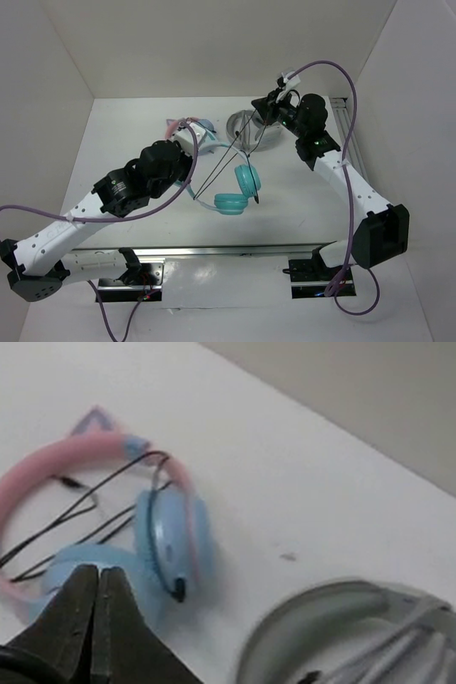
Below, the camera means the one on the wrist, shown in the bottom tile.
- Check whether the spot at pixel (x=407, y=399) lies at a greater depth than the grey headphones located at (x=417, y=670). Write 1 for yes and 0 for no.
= 1
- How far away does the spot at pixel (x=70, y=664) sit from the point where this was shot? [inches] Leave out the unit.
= 3.4
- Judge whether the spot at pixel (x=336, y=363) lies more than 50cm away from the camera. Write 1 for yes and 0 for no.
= 1
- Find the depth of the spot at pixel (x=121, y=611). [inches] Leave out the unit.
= 4.3
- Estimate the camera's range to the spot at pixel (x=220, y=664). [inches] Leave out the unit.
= 19.2
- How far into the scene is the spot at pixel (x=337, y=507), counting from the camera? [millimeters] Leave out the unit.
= 580
